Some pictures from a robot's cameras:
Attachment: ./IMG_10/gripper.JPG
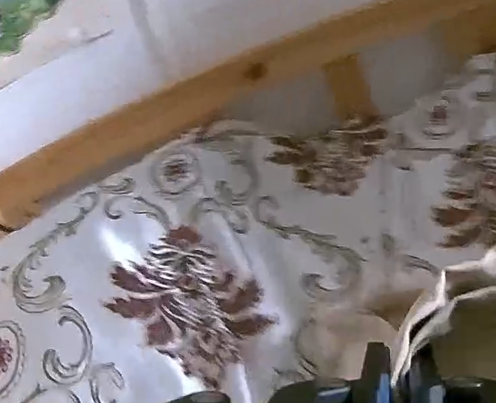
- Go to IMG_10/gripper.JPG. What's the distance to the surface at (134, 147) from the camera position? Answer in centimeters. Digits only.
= 71.7
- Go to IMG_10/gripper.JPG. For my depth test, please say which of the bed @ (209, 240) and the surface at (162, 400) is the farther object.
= bed @ (209, 240)
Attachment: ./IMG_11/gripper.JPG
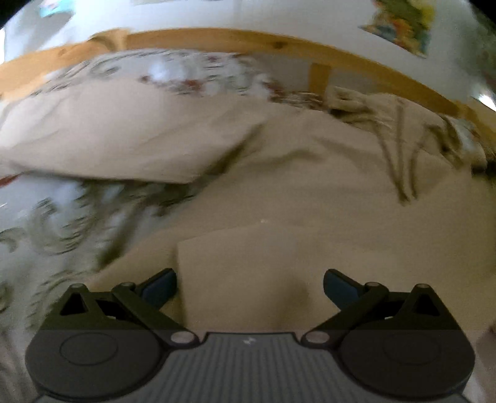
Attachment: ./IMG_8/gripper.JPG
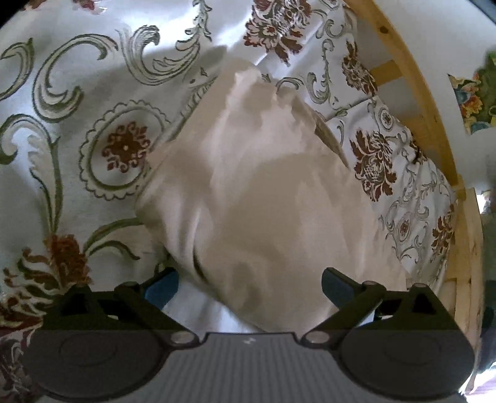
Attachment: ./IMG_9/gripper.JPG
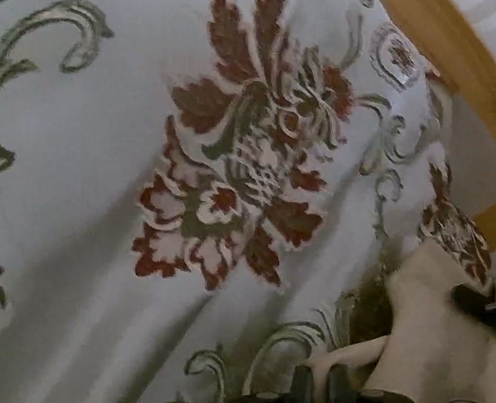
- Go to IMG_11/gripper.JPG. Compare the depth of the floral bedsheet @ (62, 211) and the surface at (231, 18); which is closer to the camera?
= floral bedsheet @ (62, 211)
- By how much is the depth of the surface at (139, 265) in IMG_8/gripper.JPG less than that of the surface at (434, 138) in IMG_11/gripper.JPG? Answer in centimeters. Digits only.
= 18.5
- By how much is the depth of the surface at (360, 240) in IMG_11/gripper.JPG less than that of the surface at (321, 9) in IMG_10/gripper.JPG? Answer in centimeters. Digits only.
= 51.8
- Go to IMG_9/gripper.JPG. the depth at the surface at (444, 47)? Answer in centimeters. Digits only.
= 37.7
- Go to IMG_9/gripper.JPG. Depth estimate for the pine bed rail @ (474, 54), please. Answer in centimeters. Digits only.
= 37.0
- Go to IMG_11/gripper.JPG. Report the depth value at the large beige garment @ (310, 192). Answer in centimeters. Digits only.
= 26.8
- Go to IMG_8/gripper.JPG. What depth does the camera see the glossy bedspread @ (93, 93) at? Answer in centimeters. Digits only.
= 11.1
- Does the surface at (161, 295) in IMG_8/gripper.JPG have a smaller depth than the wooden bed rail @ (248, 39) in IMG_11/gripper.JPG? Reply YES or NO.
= YES
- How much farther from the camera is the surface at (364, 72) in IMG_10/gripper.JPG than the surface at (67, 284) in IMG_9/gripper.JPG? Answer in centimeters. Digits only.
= 60.6
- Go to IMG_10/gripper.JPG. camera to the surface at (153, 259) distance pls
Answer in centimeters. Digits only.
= 56.7
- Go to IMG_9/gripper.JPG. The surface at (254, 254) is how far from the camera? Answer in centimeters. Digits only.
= 21.4
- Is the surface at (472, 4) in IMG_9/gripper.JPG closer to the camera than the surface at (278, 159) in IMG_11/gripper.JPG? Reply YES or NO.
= NO
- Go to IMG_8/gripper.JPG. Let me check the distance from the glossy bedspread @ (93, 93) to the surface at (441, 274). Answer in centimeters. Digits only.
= 84.6
